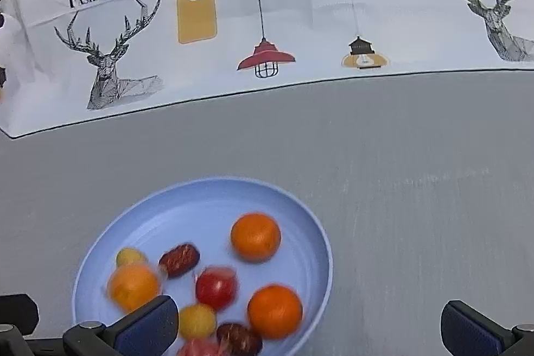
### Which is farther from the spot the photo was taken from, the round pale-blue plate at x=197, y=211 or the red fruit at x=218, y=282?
round pale-blue plate

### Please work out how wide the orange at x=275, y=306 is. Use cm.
3.6

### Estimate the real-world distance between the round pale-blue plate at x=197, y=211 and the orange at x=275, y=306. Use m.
0.136

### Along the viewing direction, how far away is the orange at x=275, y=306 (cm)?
25.5

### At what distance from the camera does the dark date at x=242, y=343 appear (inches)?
9.7

